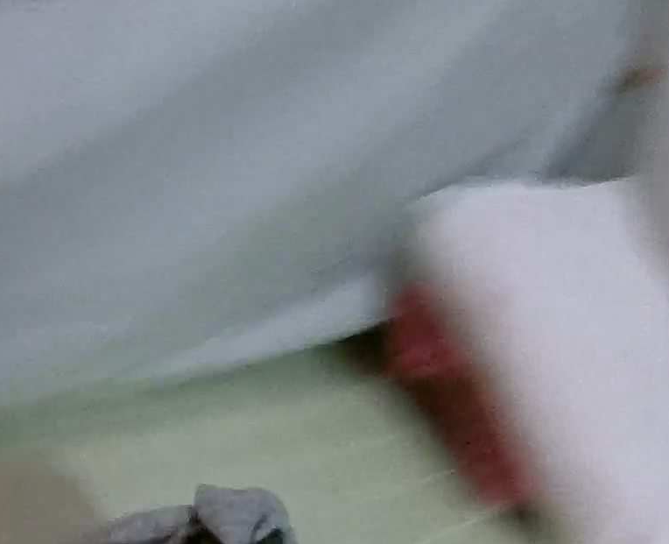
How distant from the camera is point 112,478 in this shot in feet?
0.771

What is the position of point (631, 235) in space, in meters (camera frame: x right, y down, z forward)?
(0.180, -0.028, 0.368)

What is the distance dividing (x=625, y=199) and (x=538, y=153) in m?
0.069

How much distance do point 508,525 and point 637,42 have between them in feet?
1.333

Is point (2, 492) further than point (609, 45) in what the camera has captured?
No

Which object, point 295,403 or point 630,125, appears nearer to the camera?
point 295,403

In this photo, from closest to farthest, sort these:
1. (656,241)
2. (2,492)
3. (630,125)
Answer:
(2,492)
(656,241)
(630,125)

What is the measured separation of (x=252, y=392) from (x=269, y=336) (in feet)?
0.144

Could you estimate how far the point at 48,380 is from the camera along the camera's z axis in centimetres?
26.9

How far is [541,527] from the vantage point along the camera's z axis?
272 millimetres

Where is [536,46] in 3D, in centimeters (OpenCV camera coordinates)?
(14.5, -16.3, 43.2)

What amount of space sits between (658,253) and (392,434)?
207 millimetres

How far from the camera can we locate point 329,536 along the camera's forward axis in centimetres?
24.0

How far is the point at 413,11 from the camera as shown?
1.309 ft

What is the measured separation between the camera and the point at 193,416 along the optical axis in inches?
10.81

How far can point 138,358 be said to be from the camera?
0.297 m

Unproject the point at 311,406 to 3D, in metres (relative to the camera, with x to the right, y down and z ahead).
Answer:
(-0.010, 0.062, 0.300)

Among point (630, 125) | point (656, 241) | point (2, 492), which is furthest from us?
point (630, 125)

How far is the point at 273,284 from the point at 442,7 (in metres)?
0.218

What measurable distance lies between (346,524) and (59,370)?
0.146m

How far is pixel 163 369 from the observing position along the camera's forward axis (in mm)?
295

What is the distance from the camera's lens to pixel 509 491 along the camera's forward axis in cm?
28.2

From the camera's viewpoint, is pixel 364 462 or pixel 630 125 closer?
pixel 364 462
